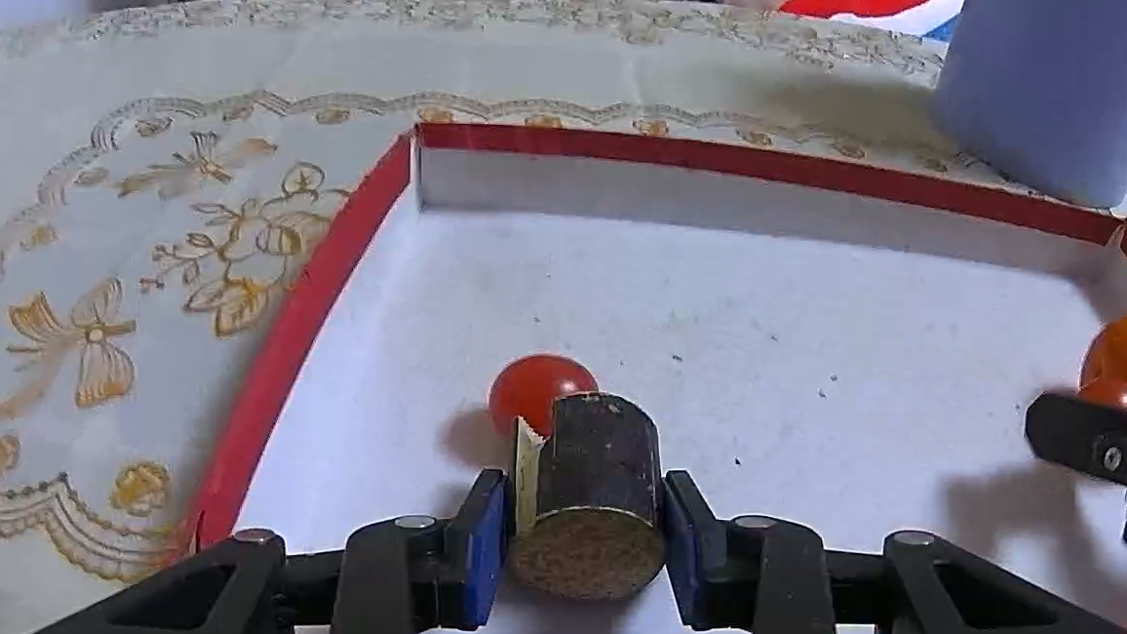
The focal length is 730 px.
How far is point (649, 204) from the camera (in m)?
0.276
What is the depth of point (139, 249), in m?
0.245
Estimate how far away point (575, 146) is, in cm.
26.5
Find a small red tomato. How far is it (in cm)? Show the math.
Location: (523, 392)
Endpoints: (496, 427), (571, 360)
Apparent size = sqrt((571 - 496)**2 + (427 - 360)**2) = 101 px
Physical size ~ 2.6 cm
Distance from the camera = focal length * physical size / apparent size = 730 * 2.6 / 101 = 18.8 cm
